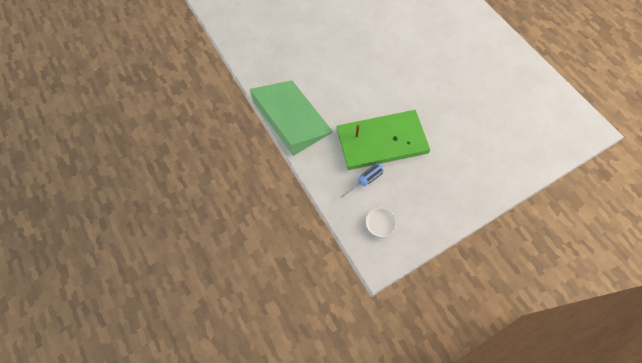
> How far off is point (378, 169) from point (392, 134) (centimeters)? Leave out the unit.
8.1
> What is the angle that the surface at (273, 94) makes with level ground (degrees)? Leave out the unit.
25
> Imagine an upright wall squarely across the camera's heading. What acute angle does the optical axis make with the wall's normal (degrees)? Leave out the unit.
67
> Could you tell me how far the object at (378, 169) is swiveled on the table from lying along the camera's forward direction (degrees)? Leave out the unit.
54
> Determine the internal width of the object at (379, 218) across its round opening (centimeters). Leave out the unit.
5.1
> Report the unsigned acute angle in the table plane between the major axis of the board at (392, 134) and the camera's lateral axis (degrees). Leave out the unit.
12
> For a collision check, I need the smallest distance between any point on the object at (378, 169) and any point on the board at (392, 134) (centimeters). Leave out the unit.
0.4
